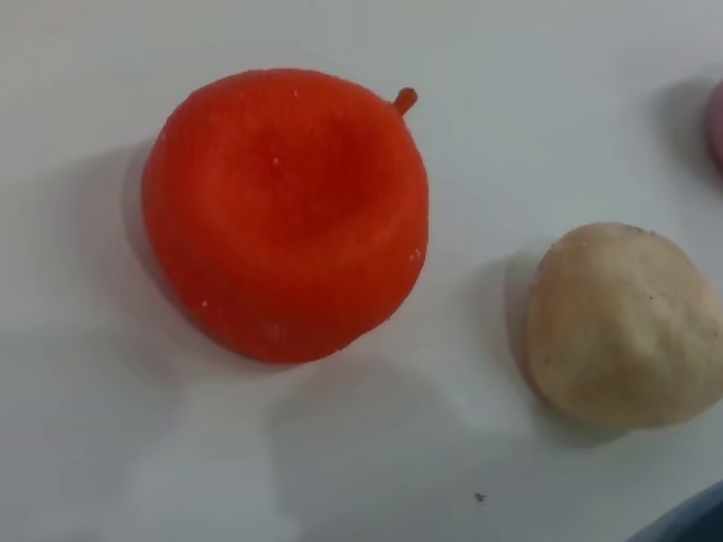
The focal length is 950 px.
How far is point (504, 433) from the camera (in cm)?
29.3
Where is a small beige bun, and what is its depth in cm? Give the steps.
Position in the image: (628, 329)
Endpoints: (569, 232), (666, 425)
Span in the image = √((666 − 569)² + (425 − 232)²) = 216 px
True span ≈ 6.6 cm
Distance = focal length × true span / span in the image = 950 × 6.6 / 216 = 29.0 cm
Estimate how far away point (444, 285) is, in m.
0.31
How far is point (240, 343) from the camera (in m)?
0.27
